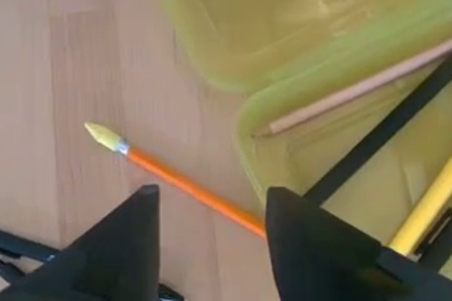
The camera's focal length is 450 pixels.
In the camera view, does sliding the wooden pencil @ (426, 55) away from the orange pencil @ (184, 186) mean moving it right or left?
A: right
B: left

A

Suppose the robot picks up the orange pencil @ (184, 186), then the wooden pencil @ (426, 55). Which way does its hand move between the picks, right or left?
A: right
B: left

A

